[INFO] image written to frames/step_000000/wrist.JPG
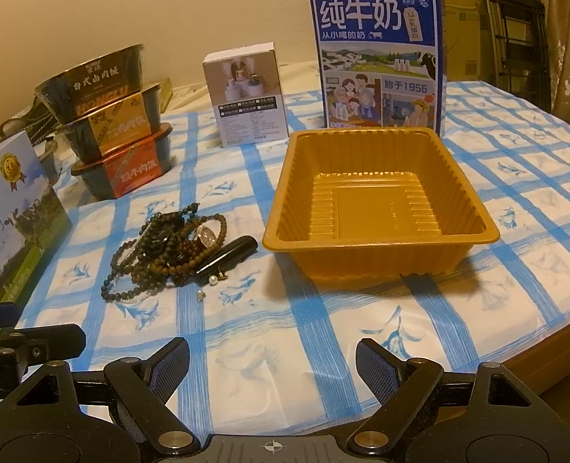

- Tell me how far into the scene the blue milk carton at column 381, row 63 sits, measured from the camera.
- 19.6 inches
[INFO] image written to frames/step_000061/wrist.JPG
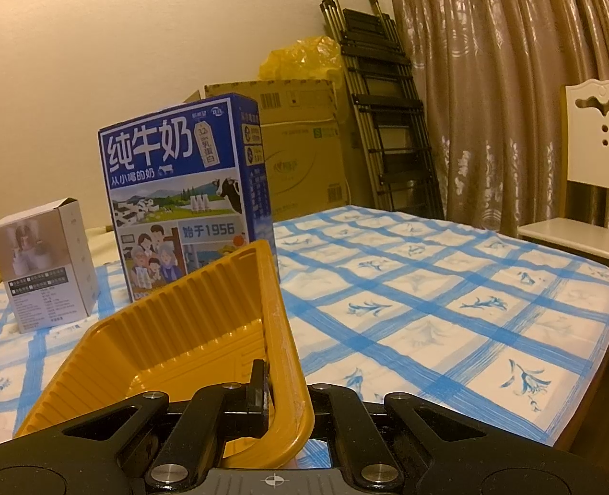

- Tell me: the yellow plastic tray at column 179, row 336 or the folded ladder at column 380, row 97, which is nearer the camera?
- the yellow plastic tray
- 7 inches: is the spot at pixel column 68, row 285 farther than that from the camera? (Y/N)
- Y
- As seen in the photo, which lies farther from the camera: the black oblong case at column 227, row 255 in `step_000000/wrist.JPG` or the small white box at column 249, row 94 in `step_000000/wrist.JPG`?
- the small white box
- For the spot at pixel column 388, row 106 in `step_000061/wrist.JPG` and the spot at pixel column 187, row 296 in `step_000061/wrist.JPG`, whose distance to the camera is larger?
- the spot at pixel column 388, row 106 in `step_000061/wrist.JPG`
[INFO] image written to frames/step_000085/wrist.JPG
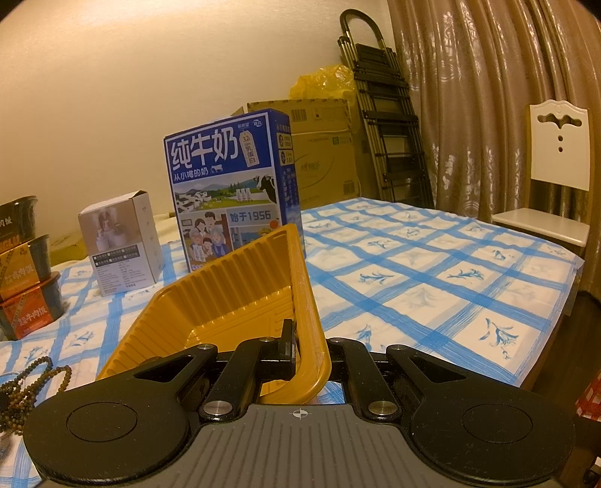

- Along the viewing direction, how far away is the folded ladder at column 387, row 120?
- 58.0 inches
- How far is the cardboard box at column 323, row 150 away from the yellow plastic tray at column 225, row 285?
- 29.8 inches
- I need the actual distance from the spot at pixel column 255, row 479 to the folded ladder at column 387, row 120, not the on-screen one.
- 69.3 inches
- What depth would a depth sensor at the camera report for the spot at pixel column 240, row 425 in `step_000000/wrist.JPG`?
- 8.6 inches
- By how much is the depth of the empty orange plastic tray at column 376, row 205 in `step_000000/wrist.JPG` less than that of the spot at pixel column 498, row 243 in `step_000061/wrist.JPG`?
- 8.2 inches
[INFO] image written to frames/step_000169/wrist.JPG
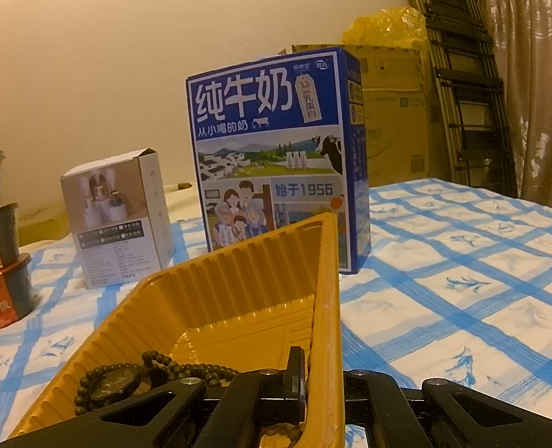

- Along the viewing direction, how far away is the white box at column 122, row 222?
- 19.0 inches
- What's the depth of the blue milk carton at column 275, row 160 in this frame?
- 17.4 inches
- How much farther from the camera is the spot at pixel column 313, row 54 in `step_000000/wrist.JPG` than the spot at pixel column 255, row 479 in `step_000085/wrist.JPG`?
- 49.2 inches
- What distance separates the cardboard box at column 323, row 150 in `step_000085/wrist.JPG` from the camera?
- 36.8 inches
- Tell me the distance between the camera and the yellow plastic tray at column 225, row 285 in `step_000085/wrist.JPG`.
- 12.9 inches
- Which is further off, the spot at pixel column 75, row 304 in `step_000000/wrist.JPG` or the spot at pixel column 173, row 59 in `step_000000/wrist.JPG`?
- the spot at pixel column 173, row 59 in `step_000000/wrist.JPG`
